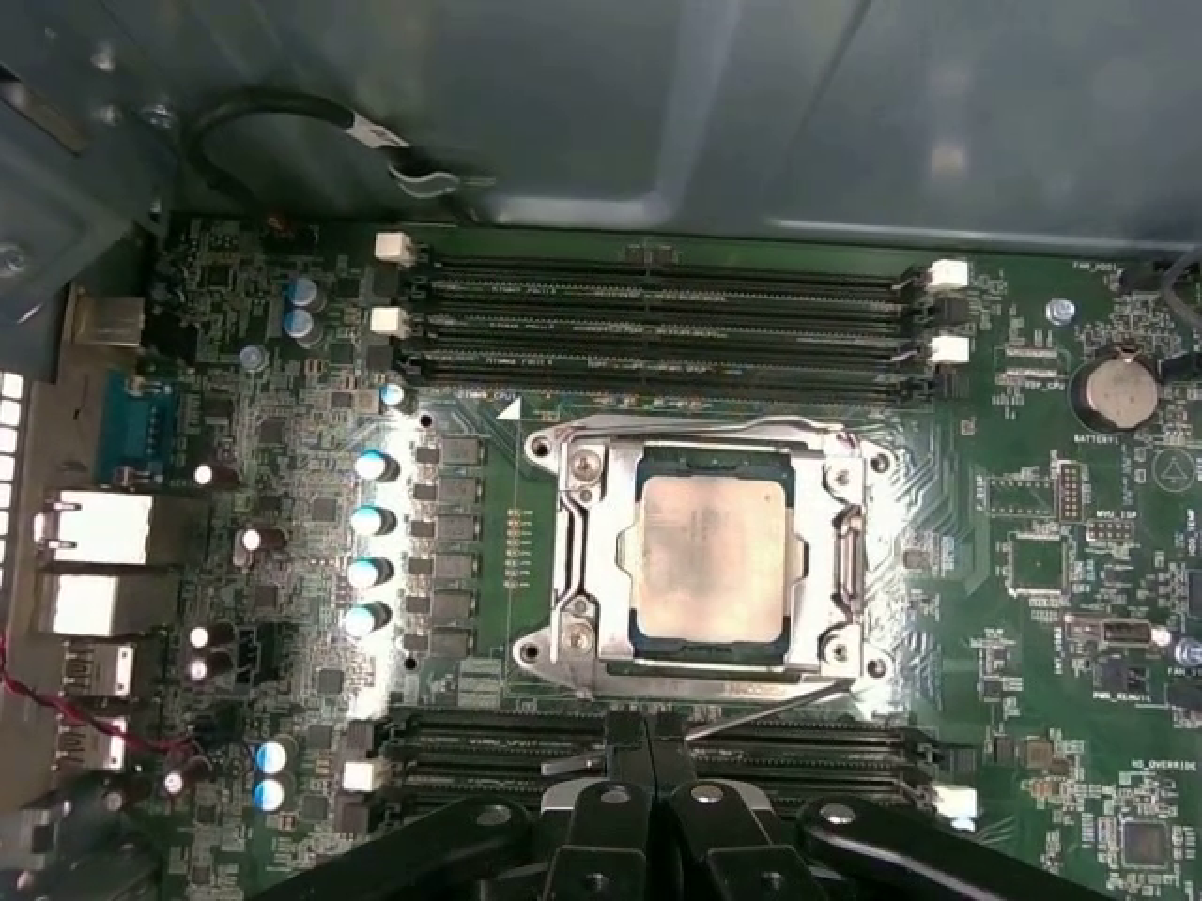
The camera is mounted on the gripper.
width of the round coin battery @ (1112, 393)? Answer in cm. Return JSON.
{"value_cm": 2.5}

i need the depth for the metal cover @ (855, 565)
Answer in cm. Return JSON.
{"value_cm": 19.8}

How far apart, point to point, are the chip @ (712, 556) and the round coin battery @ (1112, 393)? Answer in cm. Return JSON.
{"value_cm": 12.0}

